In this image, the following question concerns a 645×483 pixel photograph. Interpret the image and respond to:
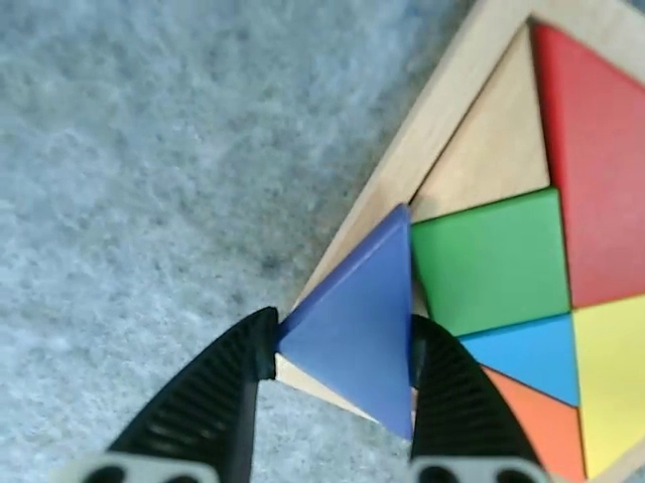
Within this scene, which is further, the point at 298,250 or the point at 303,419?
the point at 303,419

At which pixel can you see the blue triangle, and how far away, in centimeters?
(363, 301), 10.7 centimeters

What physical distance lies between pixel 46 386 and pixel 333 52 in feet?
0.440

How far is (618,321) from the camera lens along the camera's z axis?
12.0 centimetres

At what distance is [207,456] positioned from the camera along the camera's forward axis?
3.09 inches

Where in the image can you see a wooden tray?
[443, 112]

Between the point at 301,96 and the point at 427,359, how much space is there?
0.066 meters

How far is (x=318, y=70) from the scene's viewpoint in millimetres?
102

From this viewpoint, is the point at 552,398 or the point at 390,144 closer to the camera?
the point at 390,144

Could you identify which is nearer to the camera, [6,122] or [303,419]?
[6,122]

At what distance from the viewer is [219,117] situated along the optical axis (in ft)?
0.349

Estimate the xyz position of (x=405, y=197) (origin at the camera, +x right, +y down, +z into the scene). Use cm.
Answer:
(1.7, -1.0, 10.7)

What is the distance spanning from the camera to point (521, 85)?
0.312 ft

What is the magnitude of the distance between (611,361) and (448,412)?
0.066 m

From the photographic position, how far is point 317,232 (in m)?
0.120

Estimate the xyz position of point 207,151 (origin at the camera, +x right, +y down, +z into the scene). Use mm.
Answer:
(-31, -22, 110)

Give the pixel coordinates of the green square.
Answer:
(488, 261)

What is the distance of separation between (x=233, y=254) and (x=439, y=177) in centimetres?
5.8

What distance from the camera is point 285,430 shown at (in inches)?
6.01

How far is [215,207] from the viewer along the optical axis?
11.7 cm
